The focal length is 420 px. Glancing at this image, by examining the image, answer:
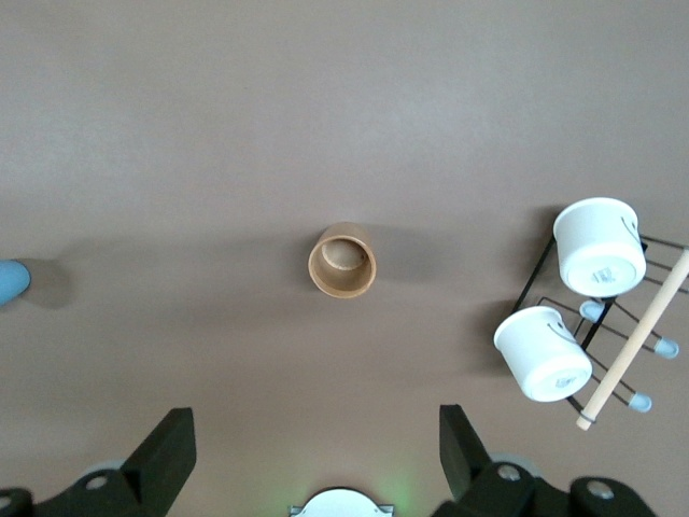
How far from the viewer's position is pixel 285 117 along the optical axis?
23.10 inches

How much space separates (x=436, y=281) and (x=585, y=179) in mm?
256

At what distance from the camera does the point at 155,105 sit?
0.587m

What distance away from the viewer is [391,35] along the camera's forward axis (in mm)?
556

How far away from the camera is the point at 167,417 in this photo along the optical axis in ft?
0.460

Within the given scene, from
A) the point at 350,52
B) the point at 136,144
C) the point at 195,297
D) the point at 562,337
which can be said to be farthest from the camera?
the point at 195,297

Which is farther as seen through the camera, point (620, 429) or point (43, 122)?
point (620, 429)

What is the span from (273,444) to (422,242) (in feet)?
1.397

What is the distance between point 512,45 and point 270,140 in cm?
35.4

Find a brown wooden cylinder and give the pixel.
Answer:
(345, 261)

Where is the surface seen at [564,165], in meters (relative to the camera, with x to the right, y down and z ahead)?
(0.309, -0.135, 0.587)

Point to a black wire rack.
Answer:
[572, 324]

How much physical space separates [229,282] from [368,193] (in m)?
0.254

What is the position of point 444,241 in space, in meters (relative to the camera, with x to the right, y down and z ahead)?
(0.144, -0.027, 0.620)

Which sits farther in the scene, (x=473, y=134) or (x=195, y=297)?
(x=195, y=297)

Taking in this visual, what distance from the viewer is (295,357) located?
672 millimetres

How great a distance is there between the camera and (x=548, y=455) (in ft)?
2.289

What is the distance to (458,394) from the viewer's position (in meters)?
0.678

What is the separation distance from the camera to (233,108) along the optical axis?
23.05 inches
